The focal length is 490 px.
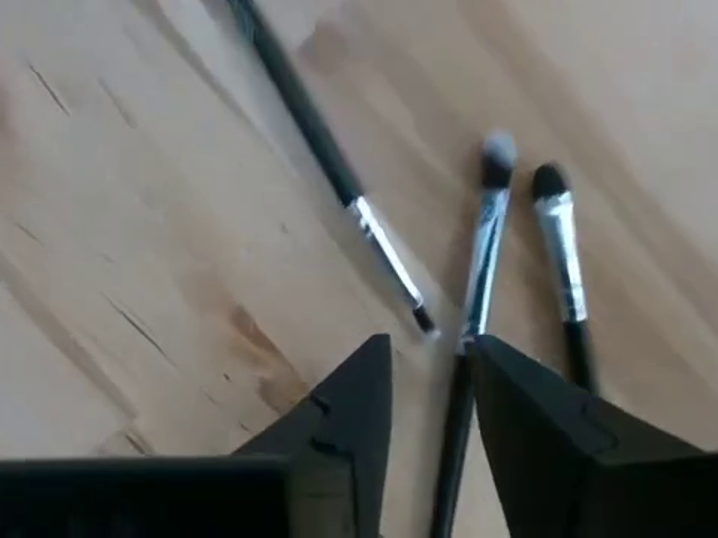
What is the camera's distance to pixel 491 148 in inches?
4.54

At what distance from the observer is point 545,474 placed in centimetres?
6.8

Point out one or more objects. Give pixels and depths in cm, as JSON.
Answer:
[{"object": "light-tipped brush", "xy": [479, 245], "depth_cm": 11.8}]

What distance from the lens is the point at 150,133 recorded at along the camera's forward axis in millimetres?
129

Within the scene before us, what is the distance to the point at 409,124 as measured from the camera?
11.8cm

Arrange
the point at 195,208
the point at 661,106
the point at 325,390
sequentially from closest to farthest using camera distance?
the point at 325,390 → the point at 661,106 → the point at 195,208

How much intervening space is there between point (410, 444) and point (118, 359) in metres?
0.084

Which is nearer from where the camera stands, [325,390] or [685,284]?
[325,390]

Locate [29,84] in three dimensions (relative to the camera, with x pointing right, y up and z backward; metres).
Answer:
(-0.087, 0.049, -0.133)

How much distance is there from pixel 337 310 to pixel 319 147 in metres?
0.041

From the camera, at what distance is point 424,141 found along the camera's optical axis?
11.8 cm

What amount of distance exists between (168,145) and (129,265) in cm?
3.4

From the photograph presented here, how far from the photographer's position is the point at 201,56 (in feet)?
0.409

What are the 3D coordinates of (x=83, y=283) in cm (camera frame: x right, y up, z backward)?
(-7.5, -0.4, -13.8)

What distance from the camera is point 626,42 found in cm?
10.7

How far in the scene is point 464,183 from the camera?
0.386 feet

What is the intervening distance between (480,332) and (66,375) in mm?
116

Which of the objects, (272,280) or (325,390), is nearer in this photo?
(325,390)
